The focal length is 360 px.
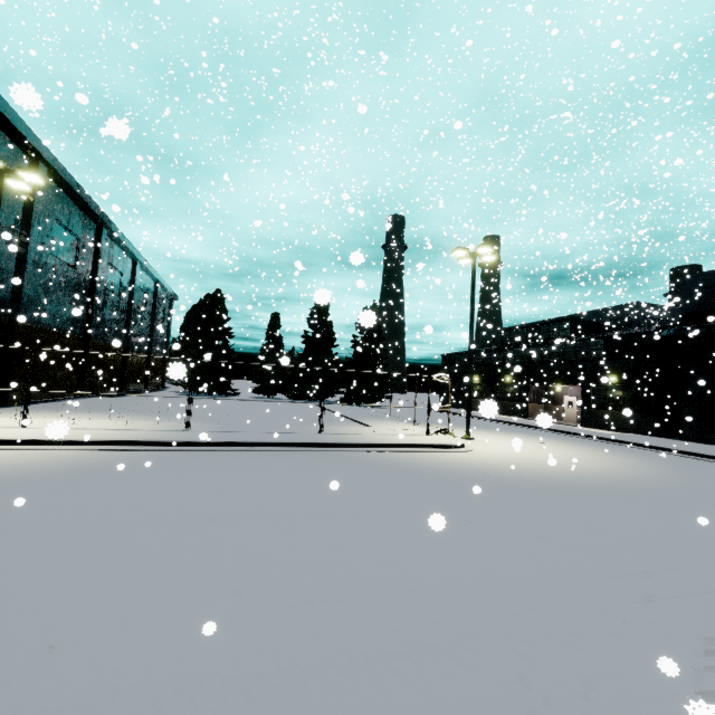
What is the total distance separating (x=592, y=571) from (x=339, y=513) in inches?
169

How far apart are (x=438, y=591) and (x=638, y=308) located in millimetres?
68173

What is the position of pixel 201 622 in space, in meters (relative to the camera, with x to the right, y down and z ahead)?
(-1.64, 2.79, 3.76)

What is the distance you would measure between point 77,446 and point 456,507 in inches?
465

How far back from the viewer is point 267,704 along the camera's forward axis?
112 inches

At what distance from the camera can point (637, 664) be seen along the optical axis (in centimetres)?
352

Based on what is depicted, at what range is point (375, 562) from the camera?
5.25 m

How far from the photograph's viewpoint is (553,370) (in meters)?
33.9

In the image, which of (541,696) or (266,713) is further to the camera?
(541,696)

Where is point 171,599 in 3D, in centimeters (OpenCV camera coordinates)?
(-213, 277, 410)

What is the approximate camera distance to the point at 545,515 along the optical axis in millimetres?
7762

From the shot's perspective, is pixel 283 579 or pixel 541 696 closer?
pixel 541 696

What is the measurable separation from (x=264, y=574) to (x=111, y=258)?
132 ft

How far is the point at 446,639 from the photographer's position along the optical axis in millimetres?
3701

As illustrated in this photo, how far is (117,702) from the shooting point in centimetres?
279

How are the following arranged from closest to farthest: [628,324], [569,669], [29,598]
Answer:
1. [569,669]
2. [29,598]
3. [628,324]

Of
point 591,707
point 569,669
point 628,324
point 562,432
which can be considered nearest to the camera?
point 591,707

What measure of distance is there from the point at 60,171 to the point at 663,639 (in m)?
34.0

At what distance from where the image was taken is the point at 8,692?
2822 millimetres

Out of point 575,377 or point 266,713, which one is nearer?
point 266,713

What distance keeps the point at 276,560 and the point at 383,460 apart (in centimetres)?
767

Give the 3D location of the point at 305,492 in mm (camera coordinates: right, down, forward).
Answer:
(-1220, 3163, 8398)

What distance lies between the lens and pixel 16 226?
2130 centimetres
